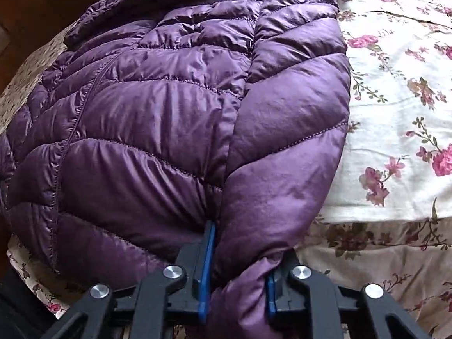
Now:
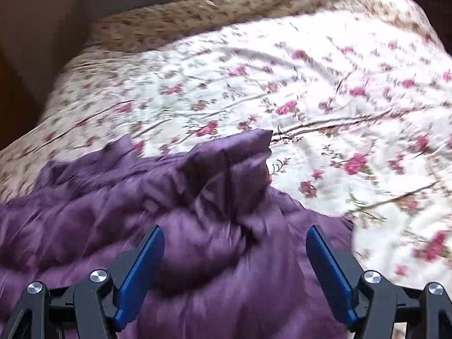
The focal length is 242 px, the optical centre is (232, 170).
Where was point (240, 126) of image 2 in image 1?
out of view
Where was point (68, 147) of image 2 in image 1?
out of view
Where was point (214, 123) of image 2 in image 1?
out of view
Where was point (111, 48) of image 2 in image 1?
out of view
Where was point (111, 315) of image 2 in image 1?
on the gripper
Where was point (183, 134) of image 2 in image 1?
out of view
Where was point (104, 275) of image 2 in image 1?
on the gripper
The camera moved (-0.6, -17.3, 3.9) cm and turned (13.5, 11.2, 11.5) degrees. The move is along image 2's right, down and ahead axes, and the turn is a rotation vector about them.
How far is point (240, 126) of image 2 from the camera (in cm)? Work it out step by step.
Match in image 1: out of view, so can't triangulate
Depth: about 28.0 cm
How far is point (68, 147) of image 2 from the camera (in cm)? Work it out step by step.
Match in image 1: out of view, so can't triangulate
Depth: about 36.0 cm
